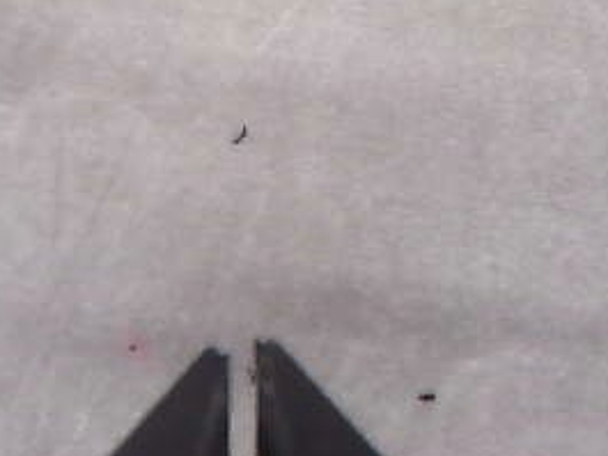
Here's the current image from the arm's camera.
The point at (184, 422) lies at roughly 4.3in from the camera.
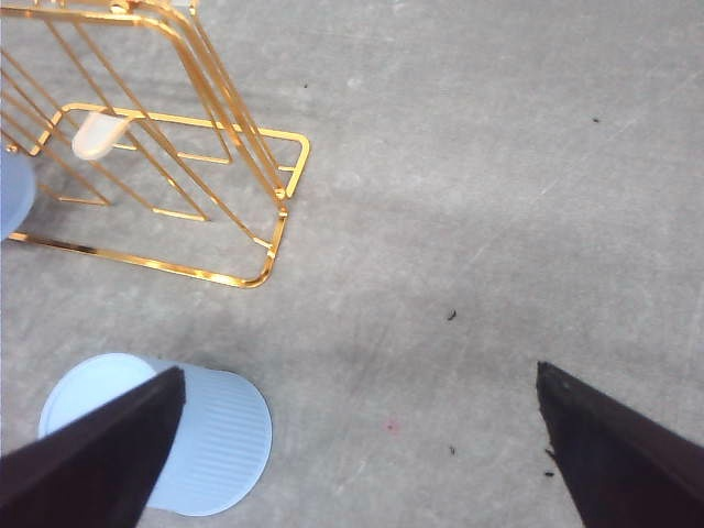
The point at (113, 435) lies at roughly 3.5in from the camera.
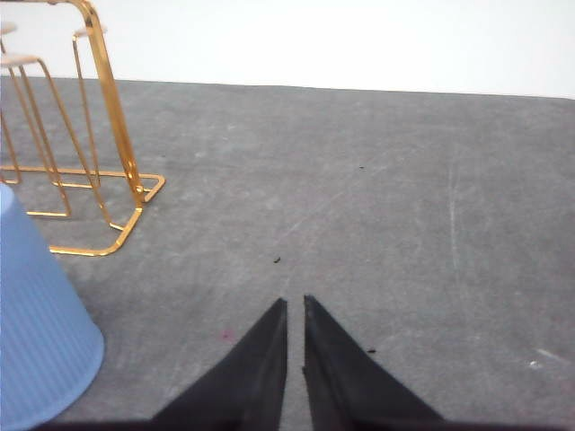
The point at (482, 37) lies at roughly 24.4in from the camera.
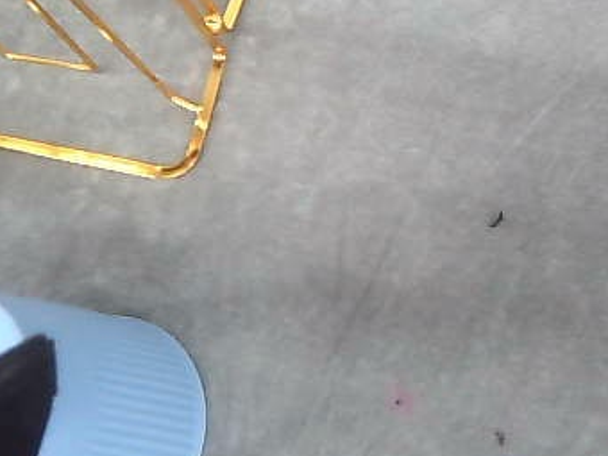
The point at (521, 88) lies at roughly 12.9in from the camera.
